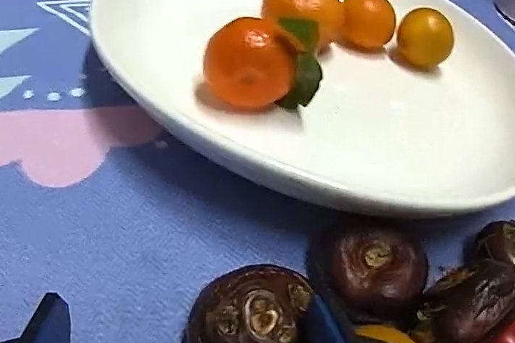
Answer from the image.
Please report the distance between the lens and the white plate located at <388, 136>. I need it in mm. 200 mm.
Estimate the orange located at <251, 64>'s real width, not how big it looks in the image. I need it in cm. 3.8 cm.
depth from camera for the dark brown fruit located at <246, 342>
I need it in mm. 117 mm.
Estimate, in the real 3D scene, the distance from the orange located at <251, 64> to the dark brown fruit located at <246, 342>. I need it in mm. 108 mm.
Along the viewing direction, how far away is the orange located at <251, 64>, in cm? 17.3 cm.
